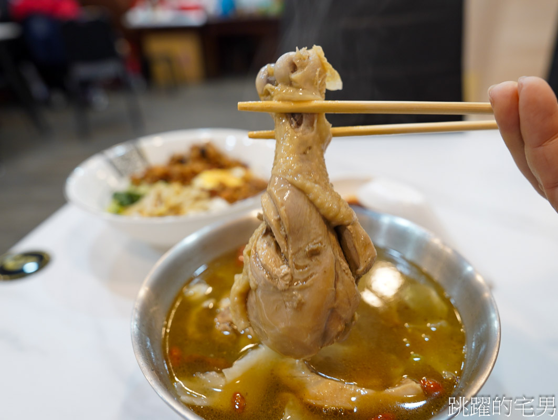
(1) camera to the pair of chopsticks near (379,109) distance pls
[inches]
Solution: 7.7 in
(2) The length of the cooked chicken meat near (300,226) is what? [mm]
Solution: 125 mm
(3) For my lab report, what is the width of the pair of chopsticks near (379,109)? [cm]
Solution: 1.4 cm
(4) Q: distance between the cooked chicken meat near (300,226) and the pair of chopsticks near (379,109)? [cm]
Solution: 6.3 cm
